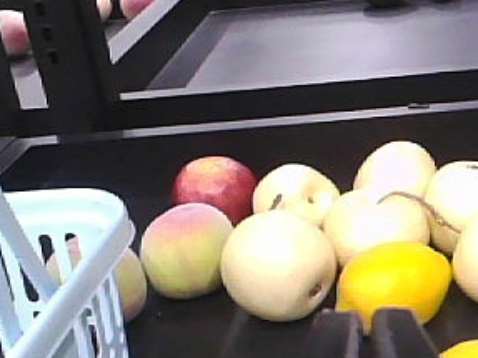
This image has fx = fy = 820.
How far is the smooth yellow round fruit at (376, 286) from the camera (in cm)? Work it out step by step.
Real size ≈ 8.1 cm
Edges: (337, 286), (448, 286)
Size in the image = 448 - 337 = 111 px
Distance = focal length × real size / size in the image = 820 × 8.1 / 111 = 59.8 cm
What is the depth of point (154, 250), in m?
0.65
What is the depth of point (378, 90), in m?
0.92
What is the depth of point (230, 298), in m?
0.67
